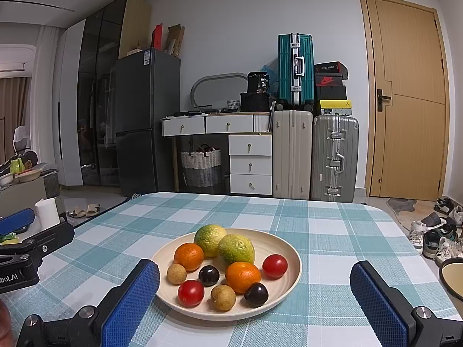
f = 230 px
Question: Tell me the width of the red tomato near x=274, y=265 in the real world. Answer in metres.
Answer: Close to 0.035 metres.

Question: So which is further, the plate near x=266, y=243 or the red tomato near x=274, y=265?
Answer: Farther: the plate

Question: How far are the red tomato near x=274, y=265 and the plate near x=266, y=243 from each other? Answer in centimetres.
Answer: Roughly 9.1 centimetres.

